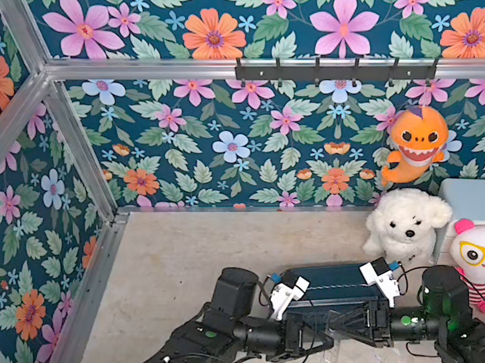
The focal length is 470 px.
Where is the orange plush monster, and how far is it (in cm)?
(420, 134), 98.7 cm
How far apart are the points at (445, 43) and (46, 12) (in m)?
0.763
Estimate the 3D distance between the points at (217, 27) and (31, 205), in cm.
51.7
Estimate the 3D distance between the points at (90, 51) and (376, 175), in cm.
68.4
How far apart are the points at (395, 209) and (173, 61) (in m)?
0.541
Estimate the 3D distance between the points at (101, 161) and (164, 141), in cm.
17.4
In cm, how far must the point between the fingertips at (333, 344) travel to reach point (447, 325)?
19.2
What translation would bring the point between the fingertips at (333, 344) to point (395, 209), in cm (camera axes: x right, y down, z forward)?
13.3, -24.1, 16.7
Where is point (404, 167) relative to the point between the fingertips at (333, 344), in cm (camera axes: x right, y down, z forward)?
17.4, -34.7, 27.6
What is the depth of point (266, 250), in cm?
114.6
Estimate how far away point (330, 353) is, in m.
0.793
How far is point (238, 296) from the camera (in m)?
0.690
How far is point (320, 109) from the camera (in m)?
1.051
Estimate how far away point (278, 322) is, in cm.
75.3
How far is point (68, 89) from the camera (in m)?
1.005
